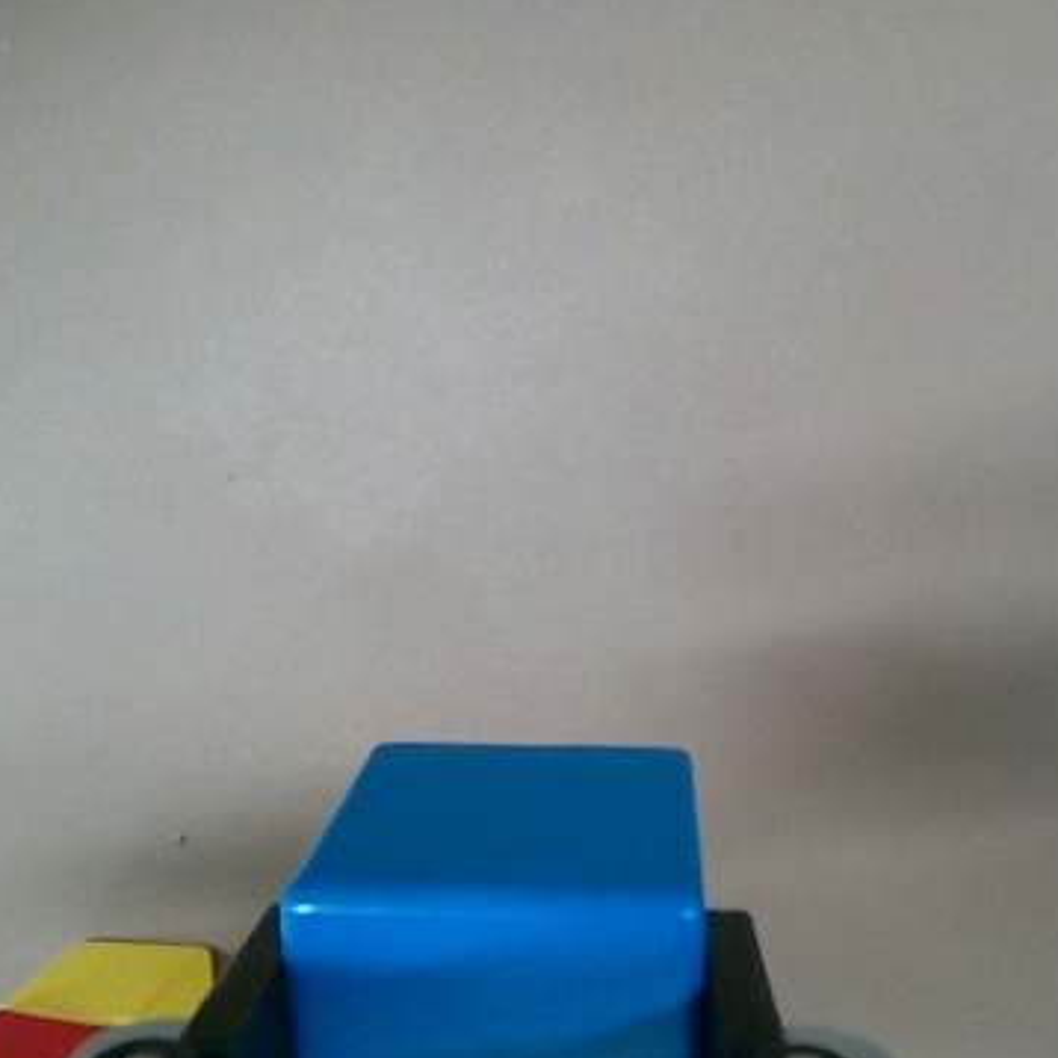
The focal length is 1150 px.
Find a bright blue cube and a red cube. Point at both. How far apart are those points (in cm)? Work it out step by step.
Bright blue cube: pixel (495, 1012), depth ≈ 13.5 cm
Red cube: pixel (7, 1038), depth ≈ 32.8 cm
Difference across the image ≈ 17.9 cm
Depth difference = 32.8 - 13.5 = 19.3 cm
Straight-line distance = √(difference across the image² + depth difference²) = √(17.9² + 19.3²) = 26.3 cm
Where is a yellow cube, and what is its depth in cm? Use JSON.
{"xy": [125, 973], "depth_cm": 36.2}
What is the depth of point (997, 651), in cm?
32.2
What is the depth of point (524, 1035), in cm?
13.5
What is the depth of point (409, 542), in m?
0.347
